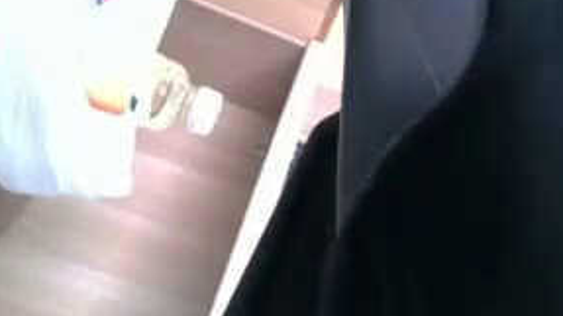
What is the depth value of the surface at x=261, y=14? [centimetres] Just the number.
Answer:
98
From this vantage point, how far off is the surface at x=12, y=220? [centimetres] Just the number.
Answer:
78
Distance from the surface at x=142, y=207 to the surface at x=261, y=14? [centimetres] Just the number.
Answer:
33
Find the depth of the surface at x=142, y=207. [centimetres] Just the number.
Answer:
86
